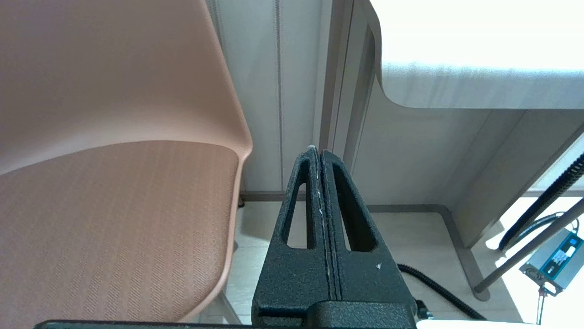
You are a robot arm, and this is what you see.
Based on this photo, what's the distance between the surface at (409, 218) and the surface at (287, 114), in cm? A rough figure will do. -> Around 70 centimeters
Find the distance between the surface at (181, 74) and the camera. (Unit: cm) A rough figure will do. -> Around 59 centimeters
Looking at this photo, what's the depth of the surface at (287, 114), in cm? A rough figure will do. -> Around 91 centimeters
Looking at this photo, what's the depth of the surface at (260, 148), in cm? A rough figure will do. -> Around 102 centimeters
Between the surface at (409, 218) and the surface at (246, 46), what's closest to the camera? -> The surface at (246, 46)
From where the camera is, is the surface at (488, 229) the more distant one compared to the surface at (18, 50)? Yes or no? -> Yes
